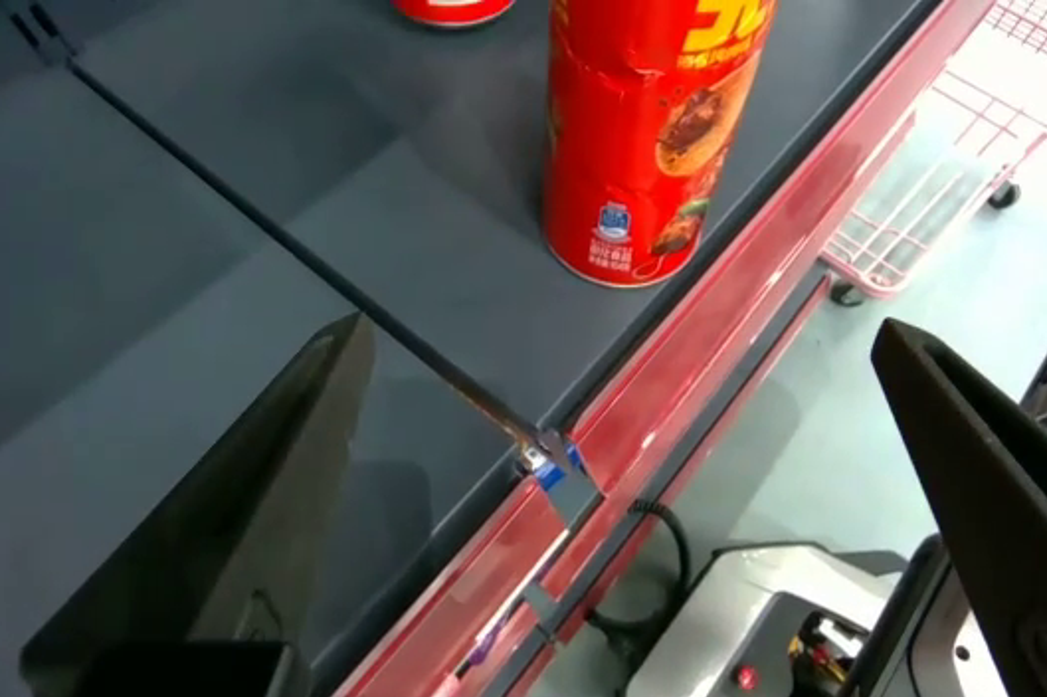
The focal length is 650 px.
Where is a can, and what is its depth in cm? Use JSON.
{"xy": [652, 58], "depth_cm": 16.9}
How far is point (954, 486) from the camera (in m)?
0.102
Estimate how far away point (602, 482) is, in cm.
25.2
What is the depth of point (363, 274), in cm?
24.9
